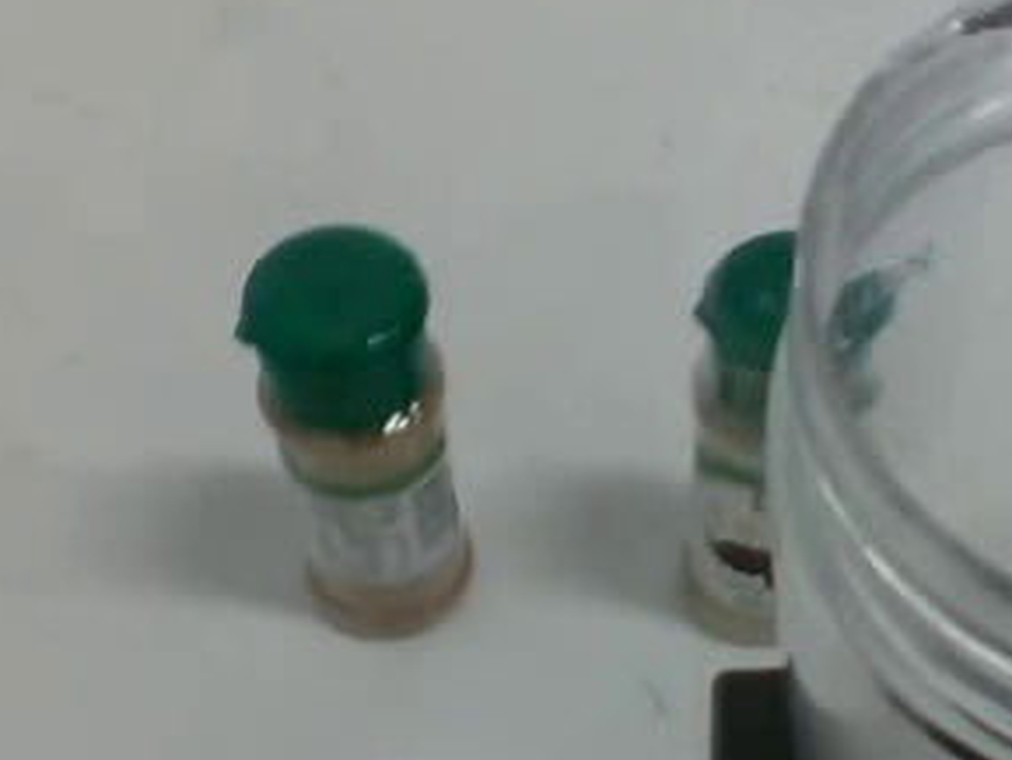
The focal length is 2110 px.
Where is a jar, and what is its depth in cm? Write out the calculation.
Position in the image: (334, 302)
Endpoints: (283, 454), (441, 409)
Size in the image = sqrt((441 - 283)**2 + (454 - 409)**2) = 164 px
Physical size ~ 3.3 cm
Distance = focal length * physical size / size in the image = 2110 * 3.3 / 164 = 42.5 cm
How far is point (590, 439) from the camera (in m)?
0.520
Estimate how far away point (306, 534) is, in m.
0.467
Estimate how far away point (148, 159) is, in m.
0.567
